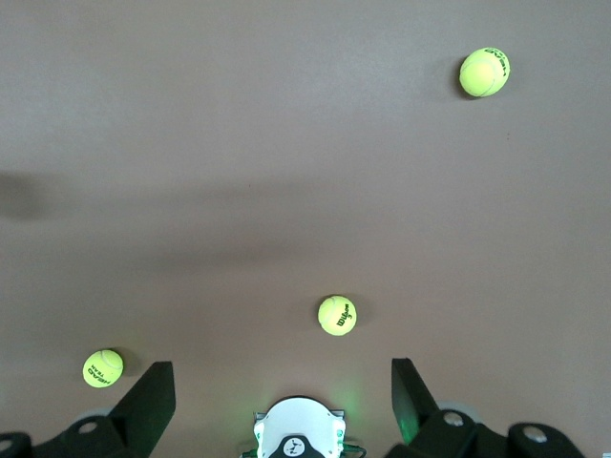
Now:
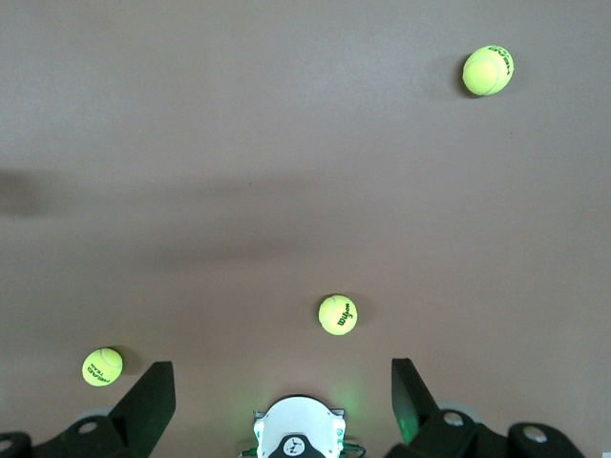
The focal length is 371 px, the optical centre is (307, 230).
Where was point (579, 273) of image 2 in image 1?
[577, 273]
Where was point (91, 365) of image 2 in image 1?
[91, 367]
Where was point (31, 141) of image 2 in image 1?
[32, 144]
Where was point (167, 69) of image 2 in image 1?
[167, 72]
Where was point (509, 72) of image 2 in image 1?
[505, 73]
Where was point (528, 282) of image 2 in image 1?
[526, 282]
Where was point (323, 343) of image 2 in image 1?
[322, 344]
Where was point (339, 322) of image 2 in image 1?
[338, 323]
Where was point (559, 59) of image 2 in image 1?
[555, 61]
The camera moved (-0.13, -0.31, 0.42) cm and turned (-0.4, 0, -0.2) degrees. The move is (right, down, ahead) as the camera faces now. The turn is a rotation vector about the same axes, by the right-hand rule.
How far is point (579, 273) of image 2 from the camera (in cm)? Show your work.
Match in image 1: (577, 273)
Lens distortion: small
Without the rotation = (577, 273) rotated by (0.4, 0, 0.2) degrees = (577, 271)
Disparity in x = 577 - 579 = -2 px, too small to triangulate
Estimated depth ~ 66.4 cm
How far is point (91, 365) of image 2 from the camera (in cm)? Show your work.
Match in image 1: (91, 367)
Lens distortion: small
Without the rotation = (91, 367) rotated by (0.4, 0, 0.2) degrees = (91, 363)
Disparity in y = 363 - 365 = -2 px, too small to triangulate
Estimated depth ~ 68.1 cm
